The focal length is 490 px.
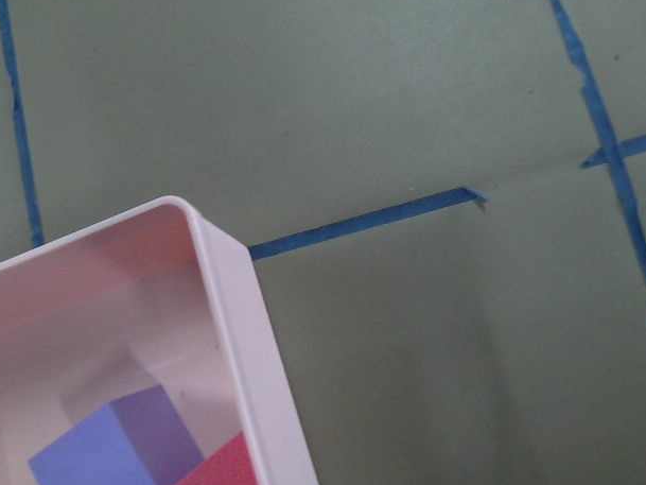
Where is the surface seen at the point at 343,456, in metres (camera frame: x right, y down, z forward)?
(0.013, 0.136, 0.312)

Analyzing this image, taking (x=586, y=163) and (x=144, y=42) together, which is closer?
(x=586, y=163)

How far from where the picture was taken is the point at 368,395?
1.032 feet

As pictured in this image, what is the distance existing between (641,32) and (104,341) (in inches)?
16.26

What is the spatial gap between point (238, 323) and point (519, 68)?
0.242 meters

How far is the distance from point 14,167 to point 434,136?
0.320 meters

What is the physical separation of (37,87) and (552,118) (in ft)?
1.253

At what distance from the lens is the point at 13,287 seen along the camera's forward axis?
28.2 centimetres

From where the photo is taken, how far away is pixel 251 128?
0.350 m

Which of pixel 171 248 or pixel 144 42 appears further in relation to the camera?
pixel 144 42

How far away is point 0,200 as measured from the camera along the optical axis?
0.381 metres

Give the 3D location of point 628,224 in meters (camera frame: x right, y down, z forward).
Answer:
(0.186, -0.011, 0.298)

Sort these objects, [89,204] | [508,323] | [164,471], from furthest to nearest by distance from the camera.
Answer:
[89,204]
[508,323]
[164,471]

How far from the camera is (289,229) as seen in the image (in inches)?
13.24

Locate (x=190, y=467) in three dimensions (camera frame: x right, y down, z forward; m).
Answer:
(-0.082, 0.139, 0.305)

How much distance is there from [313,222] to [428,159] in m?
0.087

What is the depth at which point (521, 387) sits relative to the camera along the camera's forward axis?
0.984ft

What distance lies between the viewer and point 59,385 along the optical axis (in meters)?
0.351

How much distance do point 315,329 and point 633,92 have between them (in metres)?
0.252

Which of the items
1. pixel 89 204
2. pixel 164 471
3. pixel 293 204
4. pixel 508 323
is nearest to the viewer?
pixel 164 471

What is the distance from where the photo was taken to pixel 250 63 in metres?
0.355

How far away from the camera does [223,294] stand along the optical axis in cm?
24.1

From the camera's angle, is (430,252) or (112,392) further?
(112,392)
